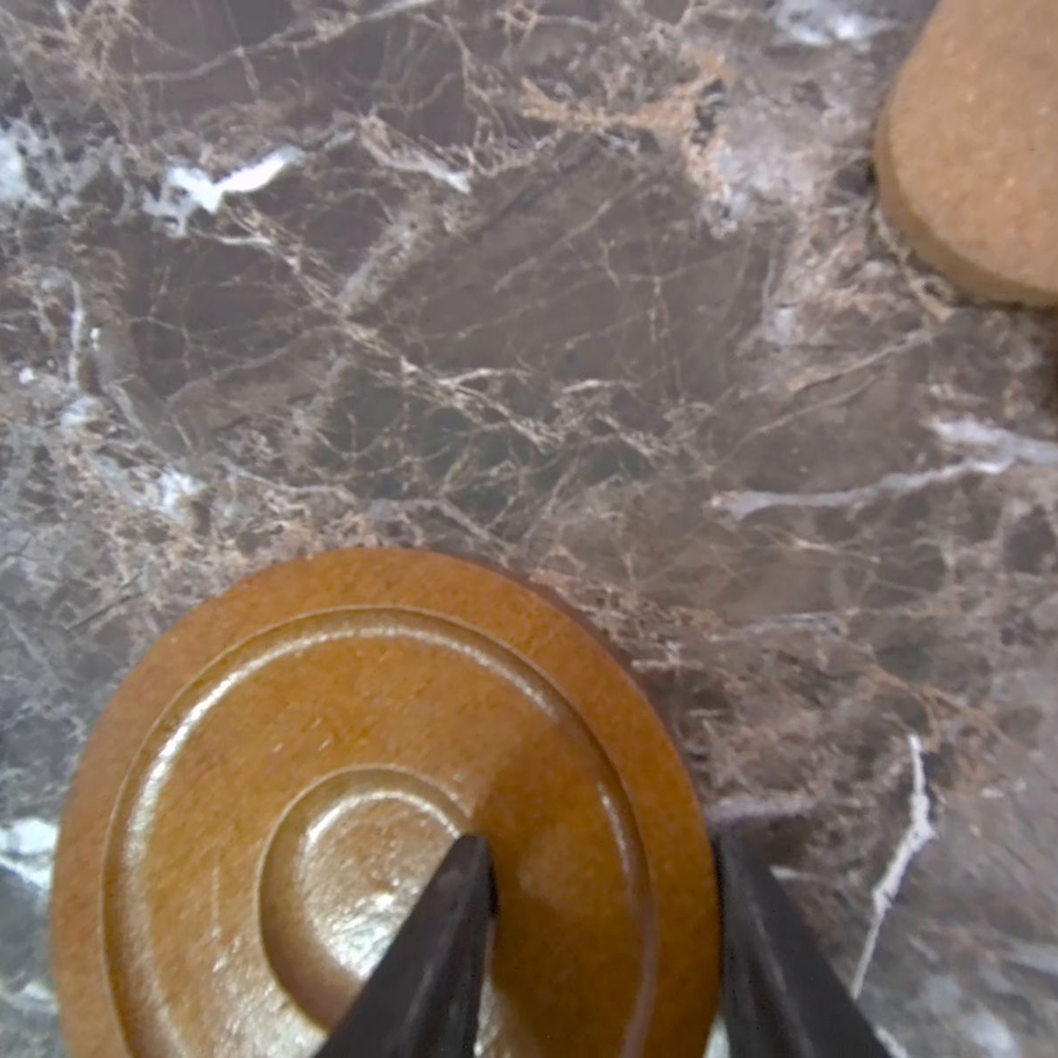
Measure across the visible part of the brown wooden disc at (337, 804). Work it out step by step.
Actual size ≈ 10.3 cm
Endpoints: (68, 804), (696, 804)
Apparent size = 696 − 68 = 628 px
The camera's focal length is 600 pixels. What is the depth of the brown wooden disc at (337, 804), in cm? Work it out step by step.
Depth = focal length × actual size / apparent size = 600 × 10.3 / 628 = 9.8 cm
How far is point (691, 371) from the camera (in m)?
0.10
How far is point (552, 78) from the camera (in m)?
0.11
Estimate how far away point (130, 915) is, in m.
0.10
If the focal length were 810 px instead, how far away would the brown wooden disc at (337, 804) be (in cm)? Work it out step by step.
Depth = focal length × actual size / apparent size = 810 × 10.3 / 628 = 13.3 cm
